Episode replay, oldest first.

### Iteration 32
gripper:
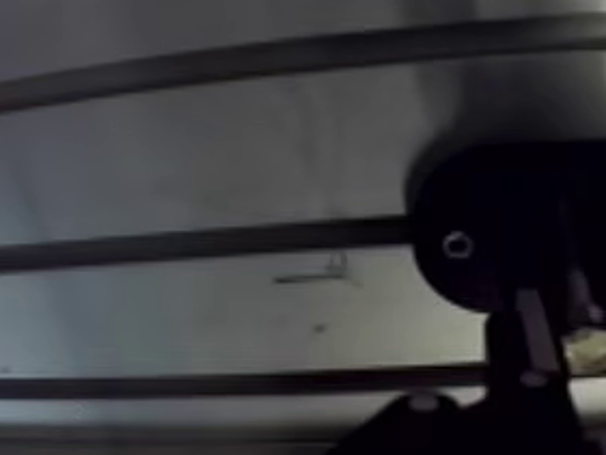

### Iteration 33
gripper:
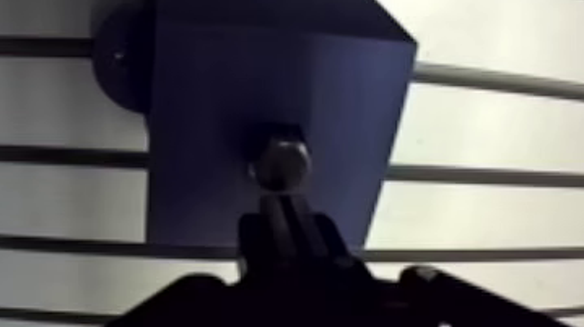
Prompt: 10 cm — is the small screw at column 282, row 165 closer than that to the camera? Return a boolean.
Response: false

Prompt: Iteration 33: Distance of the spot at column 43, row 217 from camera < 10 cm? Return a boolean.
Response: false

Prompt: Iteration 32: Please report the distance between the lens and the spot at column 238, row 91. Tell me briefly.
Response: I'd say 20.5 cm.

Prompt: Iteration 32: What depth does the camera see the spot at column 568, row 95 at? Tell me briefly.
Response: Its depth is about 19.2 cm.

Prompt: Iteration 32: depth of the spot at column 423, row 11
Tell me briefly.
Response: 18.8 cm or so.

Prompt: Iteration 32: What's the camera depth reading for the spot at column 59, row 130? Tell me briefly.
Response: 21.8 cm or so.

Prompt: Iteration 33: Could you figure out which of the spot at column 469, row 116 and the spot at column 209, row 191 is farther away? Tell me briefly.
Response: I think the spot at column 469, row 116.

